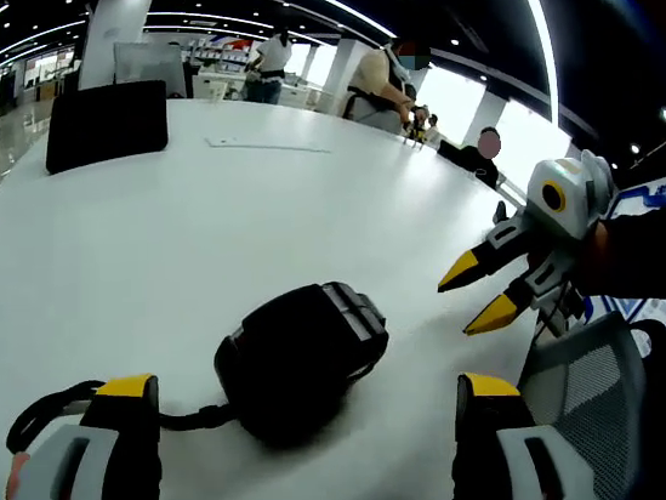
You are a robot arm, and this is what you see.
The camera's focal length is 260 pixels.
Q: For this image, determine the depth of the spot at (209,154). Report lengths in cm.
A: Looks like 38.6 cm.
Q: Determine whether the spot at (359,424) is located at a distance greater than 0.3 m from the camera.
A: No
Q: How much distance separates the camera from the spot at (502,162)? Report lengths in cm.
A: Estimated at 402.5 cm.
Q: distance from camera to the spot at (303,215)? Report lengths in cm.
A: Depth: 32.7 cm.
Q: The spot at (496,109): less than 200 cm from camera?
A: No
